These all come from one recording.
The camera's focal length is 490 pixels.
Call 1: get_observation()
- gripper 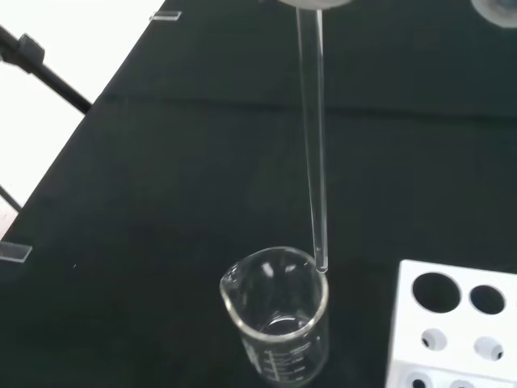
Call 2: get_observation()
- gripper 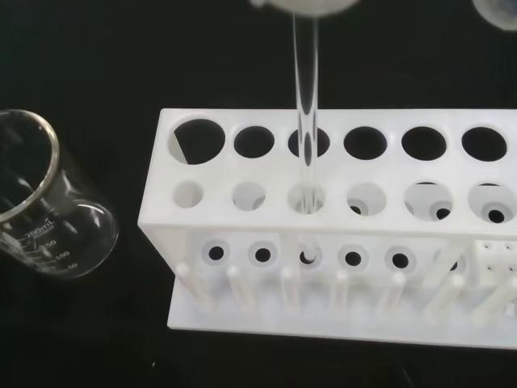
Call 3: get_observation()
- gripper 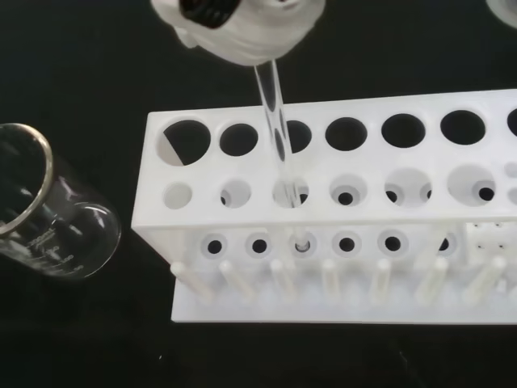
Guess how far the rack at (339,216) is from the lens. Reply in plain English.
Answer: Its depth is about 9.4 inches.
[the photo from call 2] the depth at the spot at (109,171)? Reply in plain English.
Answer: It's roughly 14.3 inches from the lens.
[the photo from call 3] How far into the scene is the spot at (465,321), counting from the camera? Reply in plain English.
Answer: Depth: 11.4 inches.
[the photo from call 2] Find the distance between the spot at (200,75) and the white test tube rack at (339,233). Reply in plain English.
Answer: Somewhere around 8.6 inches.
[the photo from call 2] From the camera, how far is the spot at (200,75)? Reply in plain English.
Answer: It's 15.7 inches away.
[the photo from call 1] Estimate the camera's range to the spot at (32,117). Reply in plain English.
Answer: That's 25.7 inches.
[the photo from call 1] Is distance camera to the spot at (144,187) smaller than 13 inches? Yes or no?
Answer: No.
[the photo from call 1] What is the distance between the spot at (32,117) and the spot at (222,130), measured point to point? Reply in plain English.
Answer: It comes to 10.5 inches.
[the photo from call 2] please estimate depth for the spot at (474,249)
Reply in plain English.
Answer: Roughly 11.9 inches.
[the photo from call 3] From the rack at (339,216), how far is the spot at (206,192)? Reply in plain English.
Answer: Looks like 2.7 inches.
